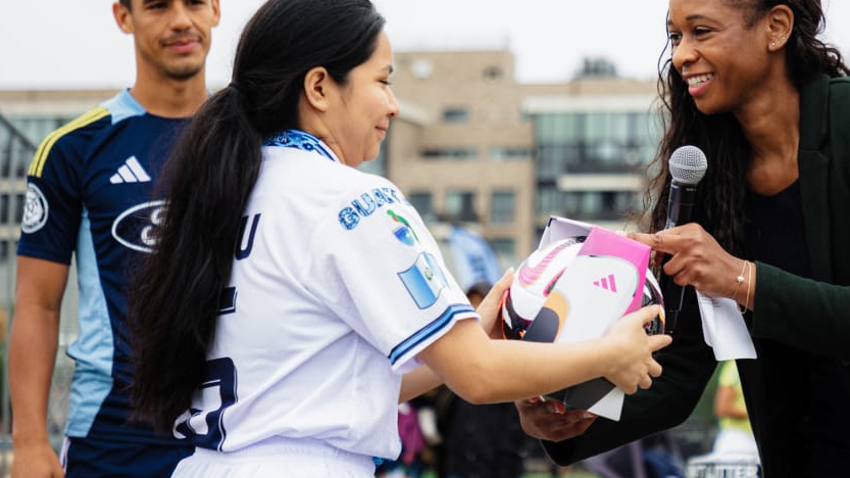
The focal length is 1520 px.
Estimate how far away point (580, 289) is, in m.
3.271
